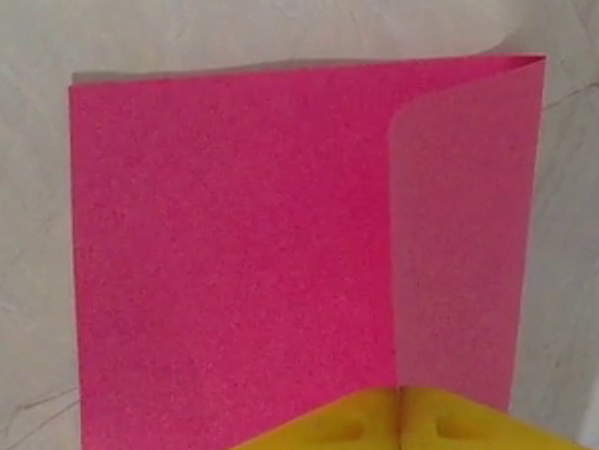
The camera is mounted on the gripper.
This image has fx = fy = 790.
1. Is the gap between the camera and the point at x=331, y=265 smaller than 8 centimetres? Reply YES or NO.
NO.
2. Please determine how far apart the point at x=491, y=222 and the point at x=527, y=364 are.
4.4 centimetres.
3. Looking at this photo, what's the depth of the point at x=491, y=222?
15.7 centimetres.
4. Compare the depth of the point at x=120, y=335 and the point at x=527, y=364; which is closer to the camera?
The point at x=120, y=335.
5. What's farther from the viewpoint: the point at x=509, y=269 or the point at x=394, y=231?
The point at x=509, y=269.
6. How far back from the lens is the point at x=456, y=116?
14.2 centimetres.
